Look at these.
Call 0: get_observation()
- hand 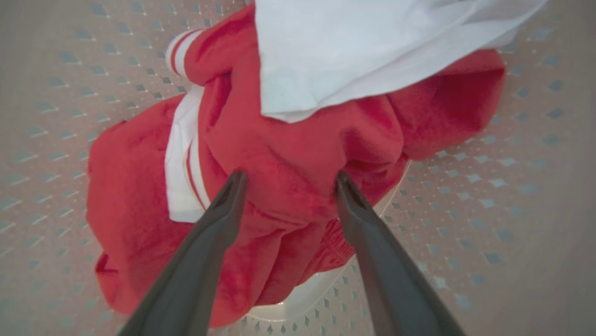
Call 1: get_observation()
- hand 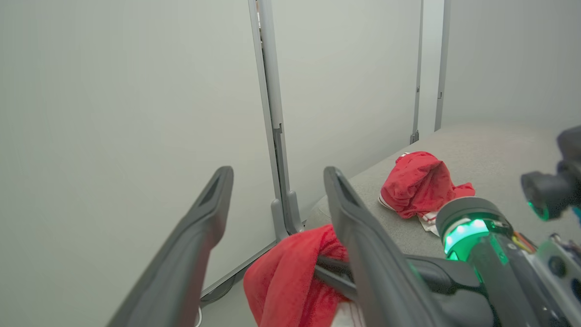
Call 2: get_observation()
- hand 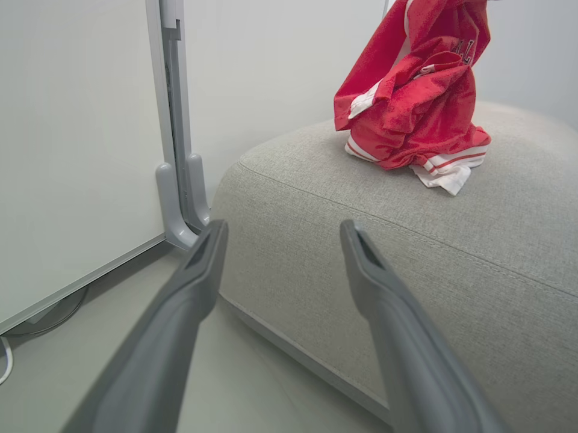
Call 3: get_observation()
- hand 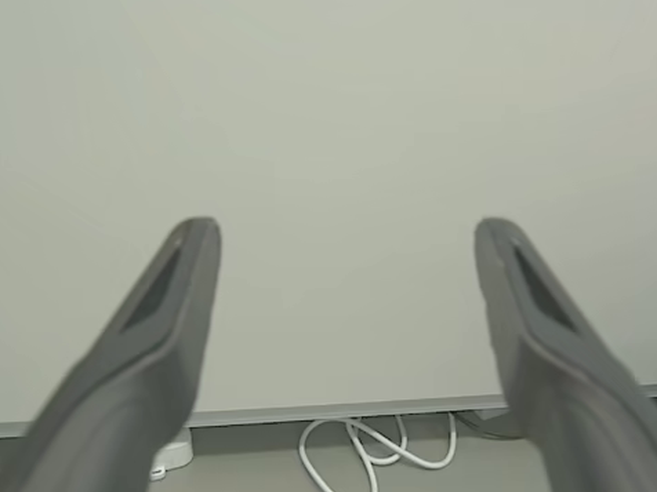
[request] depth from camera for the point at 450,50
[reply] 656 millimetres
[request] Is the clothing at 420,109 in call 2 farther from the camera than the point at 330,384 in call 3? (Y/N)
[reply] N
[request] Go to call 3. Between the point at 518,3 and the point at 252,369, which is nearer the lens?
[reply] The point at 518,3
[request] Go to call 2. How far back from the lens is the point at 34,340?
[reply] 515 millimetres
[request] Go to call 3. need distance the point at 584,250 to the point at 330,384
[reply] 338 millimetres
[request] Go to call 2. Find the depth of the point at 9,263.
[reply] 434 millimetres
